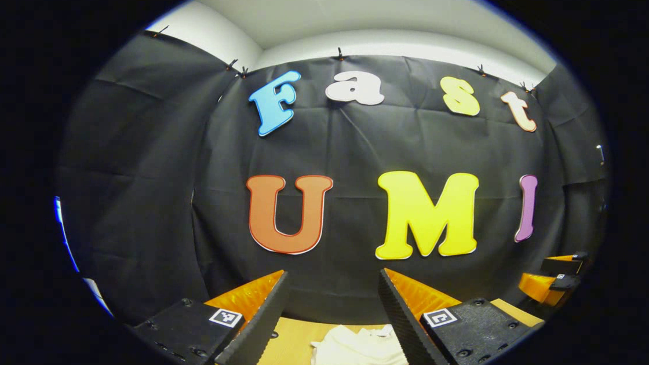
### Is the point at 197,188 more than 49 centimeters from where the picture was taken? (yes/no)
Yes

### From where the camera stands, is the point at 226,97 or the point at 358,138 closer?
The point at 358,138

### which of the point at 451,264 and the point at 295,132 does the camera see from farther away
The point at 295,132

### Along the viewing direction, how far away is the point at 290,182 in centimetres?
About 60.4 centimeters

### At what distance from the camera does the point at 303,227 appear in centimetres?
About 55.6 centimeters

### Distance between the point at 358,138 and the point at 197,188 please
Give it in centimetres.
About 64.7 centimeters

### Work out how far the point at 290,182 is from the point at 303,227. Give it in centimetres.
About 17.3 centimeters

